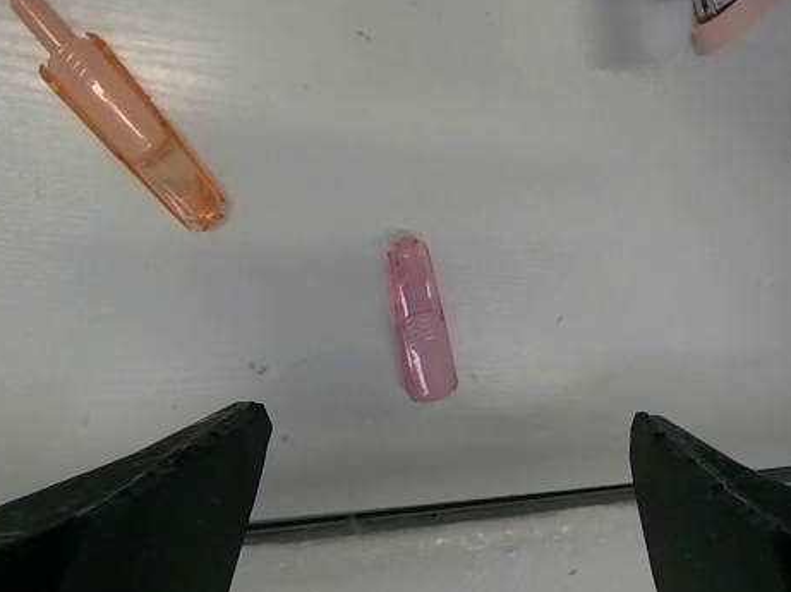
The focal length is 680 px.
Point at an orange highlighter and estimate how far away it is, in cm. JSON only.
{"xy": [84, 71], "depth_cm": 25.5}
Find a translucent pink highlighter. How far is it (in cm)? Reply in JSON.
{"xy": [428, 362], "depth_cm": 34.5}
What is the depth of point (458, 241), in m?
0.345
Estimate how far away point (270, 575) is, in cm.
35.6
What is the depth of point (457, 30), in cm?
31.3
